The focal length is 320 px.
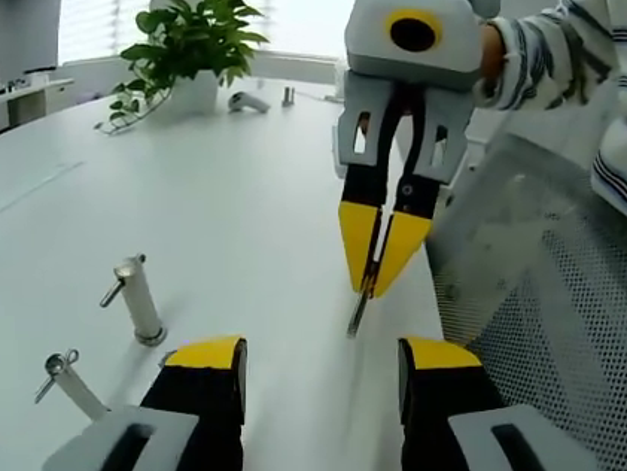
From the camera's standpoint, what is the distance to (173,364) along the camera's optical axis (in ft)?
0.28

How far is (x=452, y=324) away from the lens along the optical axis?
0.28 meters

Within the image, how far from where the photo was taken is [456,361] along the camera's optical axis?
90 mm

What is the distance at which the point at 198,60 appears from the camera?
2.241 ft

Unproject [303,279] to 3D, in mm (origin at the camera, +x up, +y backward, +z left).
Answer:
(-40, -283, 9)

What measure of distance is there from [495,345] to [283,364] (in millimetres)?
172

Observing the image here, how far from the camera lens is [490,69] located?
206 millimetres

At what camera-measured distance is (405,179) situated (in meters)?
0.16

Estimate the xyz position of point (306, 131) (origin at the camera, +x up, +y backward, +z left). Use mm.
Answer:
(248, -730, 18)

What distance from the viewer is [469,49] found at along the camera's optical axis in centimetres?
12.4

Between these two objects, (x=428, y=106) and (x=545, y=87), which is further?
(x=545, y=87)

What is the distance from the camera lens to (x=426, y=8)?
109 millimetres

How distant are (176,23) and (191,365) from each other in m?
0.90

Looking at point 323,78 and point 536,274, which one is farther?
point 323,78

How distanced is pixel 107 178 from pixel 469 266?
1.670ft

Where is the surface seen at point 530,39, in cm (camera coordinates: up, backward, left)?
(17.4, -19.6, -20.2)

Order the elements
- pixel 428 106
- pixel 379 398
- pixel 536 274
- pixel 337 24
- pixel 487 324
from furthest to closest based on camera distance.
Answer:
1. pixel 337 24
2. pixel 487 324
3. pixel 536 274
4. pixel 379 398
5. pixel 428 106

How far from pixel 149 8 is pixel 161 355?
322.2cm

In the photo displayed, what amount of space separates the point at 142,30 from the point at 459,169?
0.93 meters

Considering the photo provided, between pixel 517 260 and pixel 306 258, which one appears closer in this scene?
pixel 517 260

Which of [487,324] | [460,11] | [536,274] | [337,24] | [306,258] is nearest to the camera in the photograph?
[460,11]

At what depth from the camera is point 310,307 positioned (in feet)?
0.83

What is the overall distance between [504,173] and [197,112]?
0.79m
